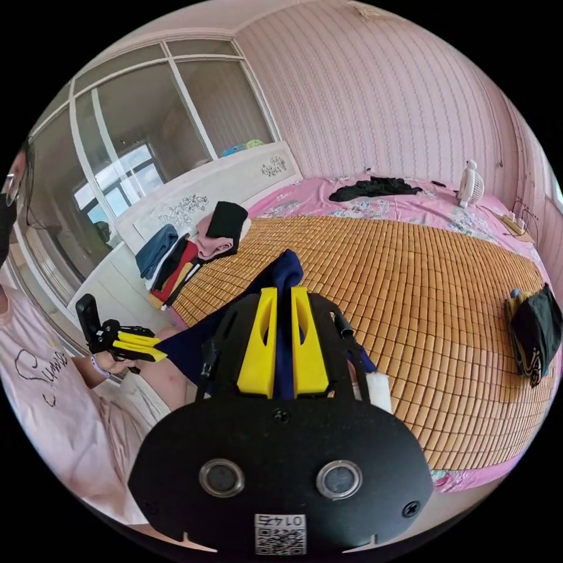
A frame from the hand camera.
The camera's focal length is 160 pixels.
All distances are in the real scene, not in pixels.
The spot at pixel (333, 255) is how far from the spot at pixel (387, 291)?
0.26m.

What distance separates the spot at pixel (282, 224) from the camera?
0.99m.

Give me the depth of the spot at pixel (263, 169).
1.44m.

I'm trying to figure out if the spot at pixel (245, 192) or the spot at pixel (387, 291) is closer to the camera. Which?
The spot at pixel (387, 291).

Next, the distance between the spot at pixel (231, 169) and the spot at pixel (245, 192).
0.26m.

The spot at pixel (240, 182) is how far from the camera?
1.32m.

